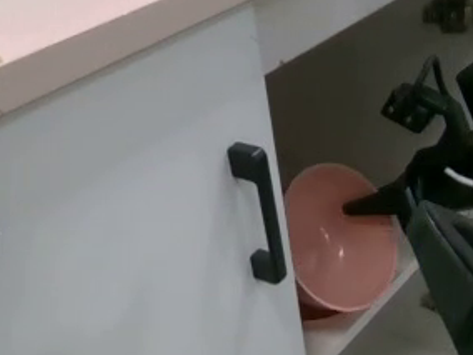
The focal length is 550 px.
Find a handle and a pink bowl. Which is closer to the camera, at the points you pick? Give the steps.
Handle: at (248, 164), depth ~ 33.5 cm
Pink bowl: at (342, 244), depth ~ 57.5 cm
Depths: 33.5 < 57.5
Closer: handle
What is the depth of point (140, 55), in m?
0.272
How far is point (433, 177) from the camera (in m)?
0.495
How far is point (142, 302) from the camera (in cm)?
31.1
